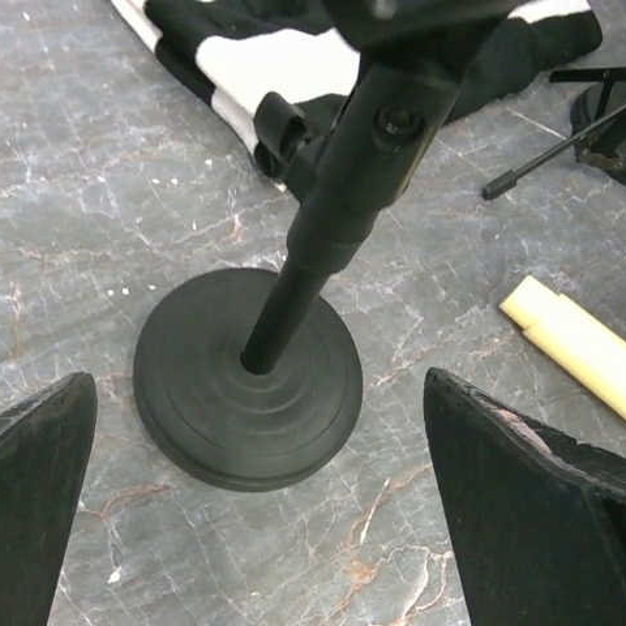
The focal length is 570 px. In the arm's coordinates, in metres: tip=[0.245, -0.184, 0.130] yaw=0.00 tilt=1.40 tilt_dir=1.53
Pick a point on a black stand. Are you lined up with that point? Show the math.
Black stand: at (247, 361)
Going straight down, the gripper lands at: (200, 484)
Error right in the image ≈ 0.016 m
Error up in the image ≈ 0.051 m
Image right, in the arm's axes = (cos(yaw), sin(yaw)) = (cos(0.00), sin(0.00)) = (1.000, 0.000)
Image up, in the arm's axes = (-sin(yaw), cos(yaw)) = (0.000, 1.000)
Move = error right · image right + error up · image up = 0.016 · (1.000, 0.000) + 0.051 · (0.000, 1.000) = (0.016, 0.051) m
Target = tip + move = (0.245, -0.184) + (0.016, 0.051) = (0.261, -0.133) m
Length of the move = √(0.016² + 0.051²) = 0.053 m
Lined up (within 0.02 m)? 0.053 ≥ 0.02, so no
